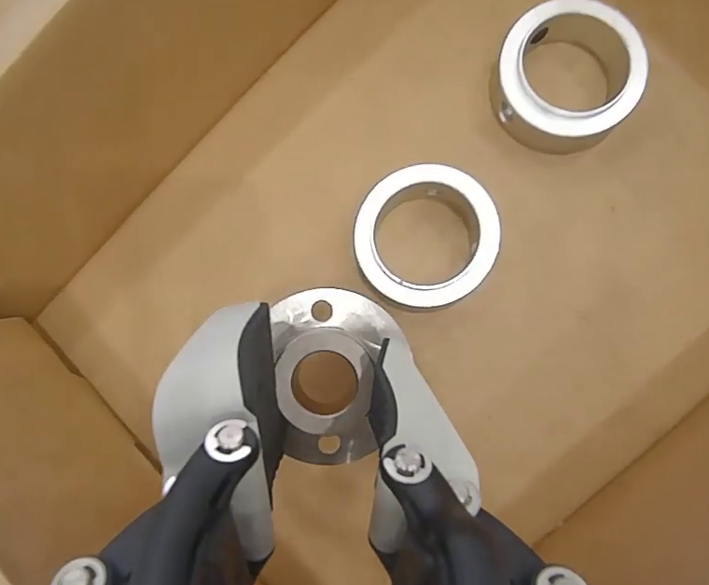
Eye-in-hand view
### From where this photo was taken, how far away is the round flange near (347,316)? I need it in inches. Round it.
5 inches.

### Less than 4 inches between the lens and the spot at pixel (195,67)?
No.

### If I'm looking through this camera, how far away is the spot at pixel (499,214)? I need it in inches. Round it.
7 inches.

### What is the depth value of the spot at pixel (248,237)? I need it in inches. Round it.
7 inches.

### Checking: how far is the spot at pixel (247,279) from my camera right now? I need it in inches. Round it.
7 inches.

